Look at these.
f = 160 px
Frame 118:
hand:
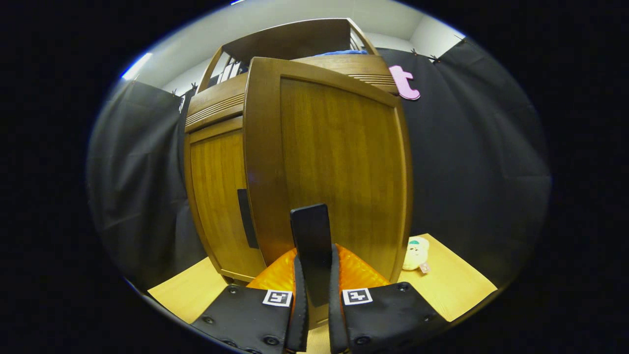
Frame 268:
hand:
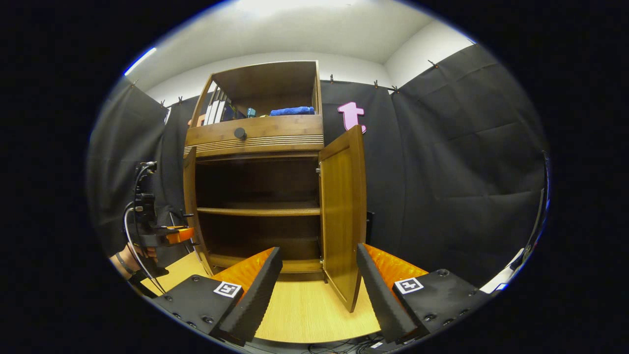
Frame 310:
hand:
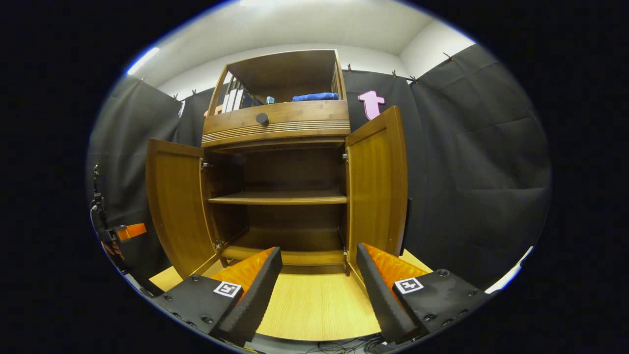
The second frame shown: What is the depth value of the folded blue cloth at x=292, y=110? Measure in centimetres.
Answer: It's roughly 53.1cm from the lens.
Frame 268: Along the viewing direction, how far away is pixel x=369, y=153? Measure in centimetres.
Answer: Roughly 92.9cm from the viewpoint.
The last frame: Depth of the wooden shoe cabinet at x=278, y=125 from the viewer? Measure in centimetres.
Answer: Looks like 46.6cm.
